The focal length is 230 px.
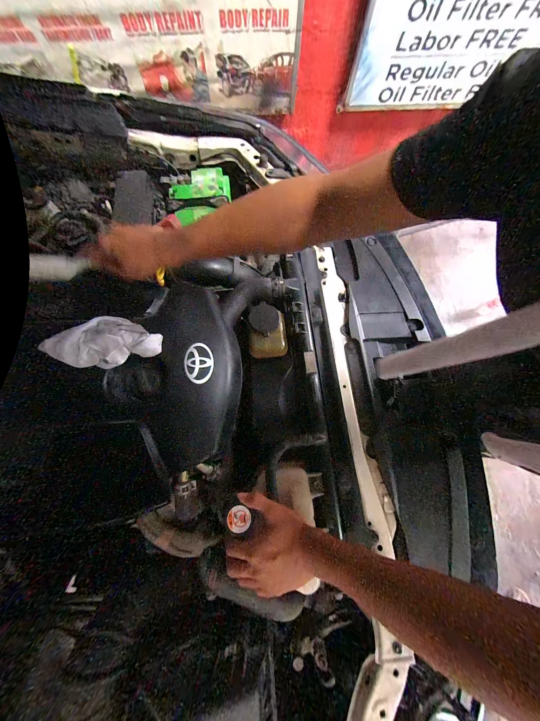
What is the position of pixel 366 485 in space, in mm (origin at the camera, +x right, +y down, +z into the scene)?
(186, 239, 445)

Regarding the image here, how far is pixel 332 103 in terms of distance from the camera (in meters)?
1.478

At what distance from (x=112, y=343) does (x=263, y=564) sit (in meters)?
0.408

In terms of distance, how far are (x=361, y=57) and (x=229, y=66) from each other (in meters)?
0.720

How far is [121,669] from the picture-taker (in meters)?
0.346

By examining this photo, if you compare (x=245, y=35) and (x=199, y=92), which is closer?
(x=245, y=35)

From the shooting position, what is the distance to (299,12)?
44.05 inches

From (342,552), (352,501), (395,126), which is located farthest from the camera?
(395,126)

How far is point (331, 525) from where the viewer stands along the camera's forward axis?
40.6cm

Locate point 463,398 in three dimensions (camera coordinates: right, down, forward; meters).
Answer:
(0.383, 0.076, 0.458)

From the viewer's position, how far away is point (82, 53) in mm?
1195

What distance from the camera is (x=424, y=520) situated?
1.371ft

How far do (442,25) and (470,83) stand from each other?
0.460m

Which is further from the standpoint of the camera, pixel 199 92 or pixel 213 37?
pixel 199 92

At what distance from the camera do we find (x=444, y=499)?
0.426m

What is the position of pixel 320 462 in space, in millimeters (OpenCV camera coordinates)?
(96, 193, 440)

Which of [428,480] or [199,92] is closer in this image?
[428,480]

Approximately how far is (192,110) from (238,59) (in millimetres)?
1063

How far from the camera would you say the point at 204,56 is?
1.197 m

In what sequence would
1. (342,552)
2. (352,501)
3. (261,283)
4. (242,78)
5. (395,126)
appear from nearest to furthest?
(342,552), (352,501), (261,283), (242,78), (395,126)

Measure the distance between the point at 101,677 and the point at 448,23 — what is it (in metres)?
2.613

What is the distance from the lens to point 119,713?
1.006 ft

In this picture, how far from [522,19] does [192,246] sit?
8.133 ft
